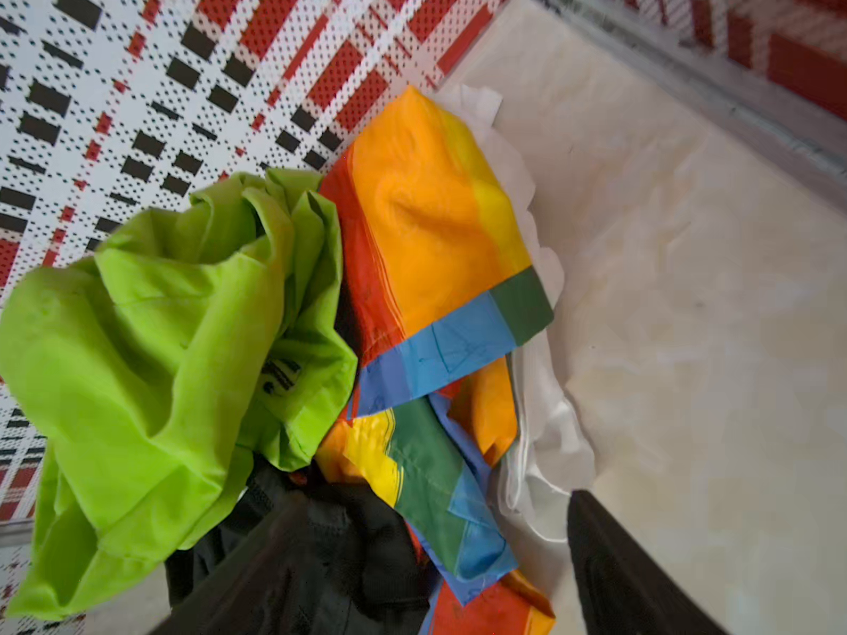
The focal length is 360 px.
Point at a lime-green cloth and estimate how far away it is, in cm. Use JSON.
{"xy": [174, 358], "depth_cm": 15.2}
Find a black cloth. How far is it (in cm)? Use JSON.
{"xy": [305, 567], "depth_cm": 8.8}
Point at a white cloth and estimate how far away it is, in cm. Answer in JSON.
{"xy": [550, 456], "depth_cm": 18.9}
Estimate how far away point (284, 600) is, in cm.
7.9
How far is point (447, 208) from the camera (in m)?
0.150
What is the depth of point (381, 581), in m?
0.185
